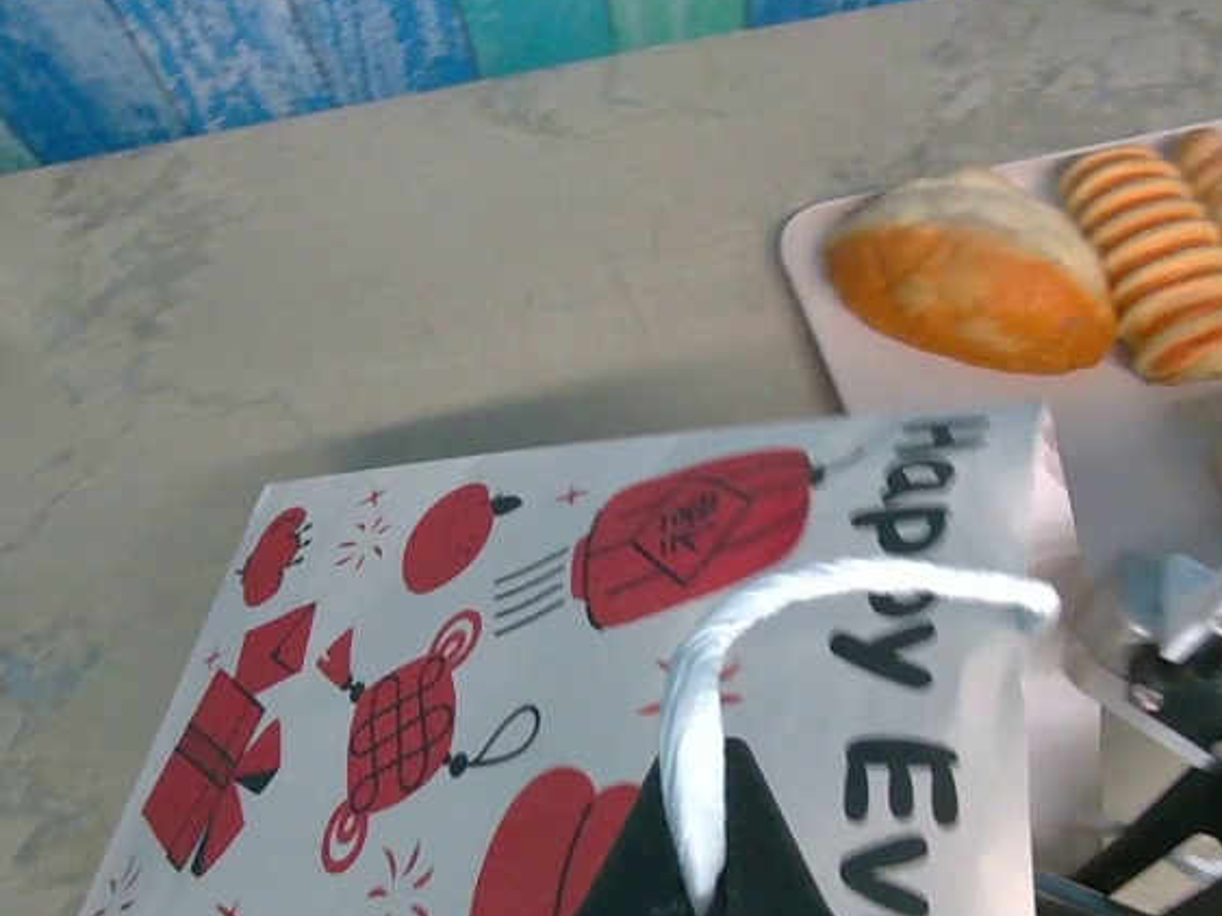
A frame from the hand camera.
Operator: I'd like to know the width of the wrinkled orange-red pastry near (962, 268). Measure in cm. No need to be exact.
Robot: 9 centimeters
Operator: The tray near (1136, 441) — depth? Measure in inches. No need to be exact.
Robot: 16 inches or so.
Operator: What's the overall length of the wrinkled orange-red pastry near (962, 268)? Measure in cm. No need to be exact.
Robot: close to 14 centimeters
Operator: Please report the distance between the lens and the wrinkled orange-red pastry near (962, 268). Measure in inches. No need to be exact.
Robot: It's about 16 inches away.
